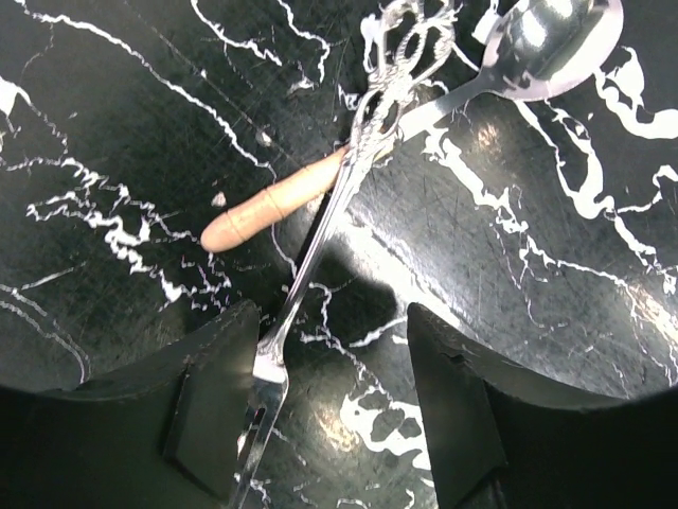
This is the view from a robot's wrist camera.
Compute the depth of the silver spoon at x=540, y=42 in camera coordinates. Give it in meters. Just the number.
0.155
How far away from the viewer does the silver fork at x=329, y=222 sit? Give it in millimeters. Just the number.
150
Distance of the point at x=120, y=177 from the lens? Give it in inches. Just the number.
5.5
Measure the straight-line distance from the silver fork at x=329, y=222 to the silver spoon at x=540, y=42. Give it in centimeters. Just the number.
10.6
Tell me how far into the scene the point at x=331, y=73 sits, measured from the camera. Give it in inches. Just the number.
5.8
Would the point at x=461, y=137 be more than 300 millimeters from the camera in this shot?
No
